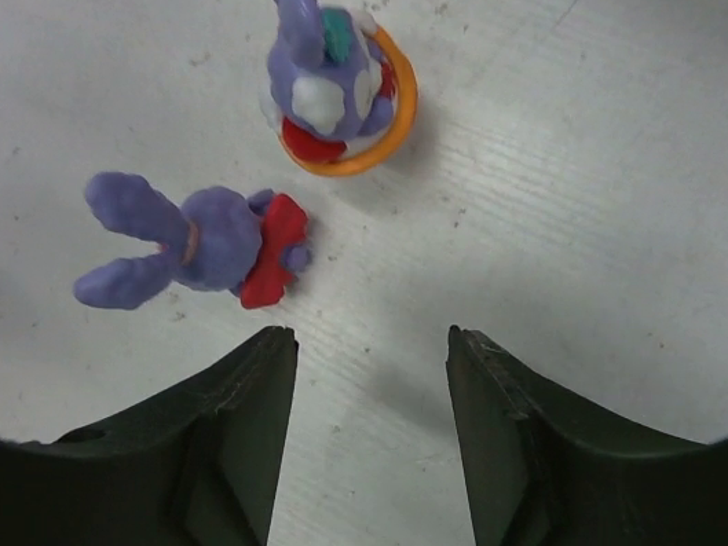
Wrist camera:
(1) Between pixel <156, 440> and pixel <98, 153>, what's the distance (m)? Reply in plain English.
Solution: Roughly 0.206 m in a straight line.
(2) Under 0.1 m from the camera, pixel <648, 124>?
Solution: nope
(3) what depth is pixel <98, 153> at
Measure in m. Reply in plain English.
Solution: It's about 0.239 m away.
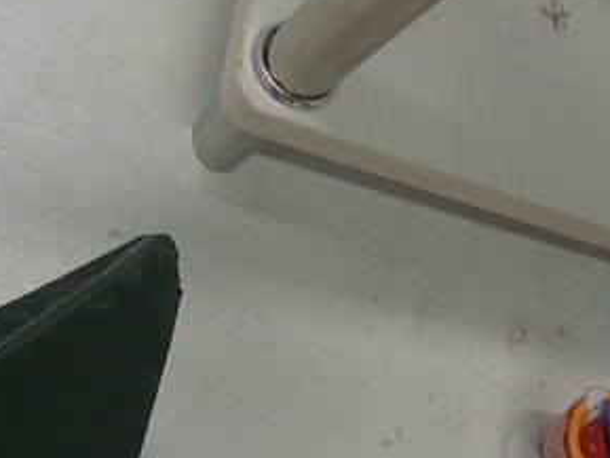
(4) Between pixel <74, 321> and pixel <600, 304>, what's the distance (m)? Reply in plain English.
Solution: Roughly 0.322 m in a straight line.
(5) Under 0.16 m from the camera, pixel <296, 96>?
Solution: nope
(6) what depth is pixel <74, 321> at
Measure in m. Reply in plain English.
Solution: It's about 0.114 m away.
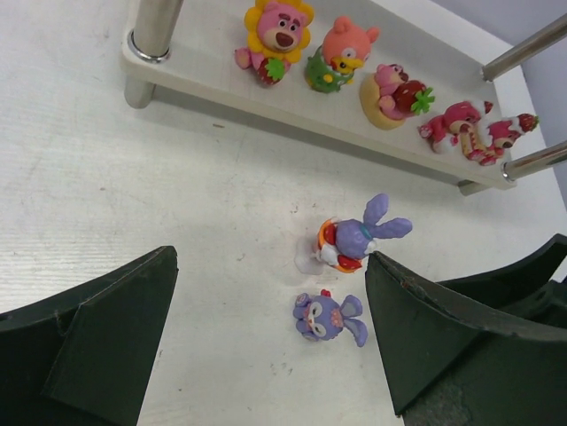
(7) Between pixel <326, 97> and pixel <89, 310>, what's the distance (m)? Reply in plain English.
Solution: Roughly 0.294 m in a straight line.
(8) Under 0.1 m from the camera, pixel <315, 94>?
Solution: nope
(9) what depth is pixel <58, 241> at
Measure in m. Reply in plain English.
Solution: It's about 0.246 m away.
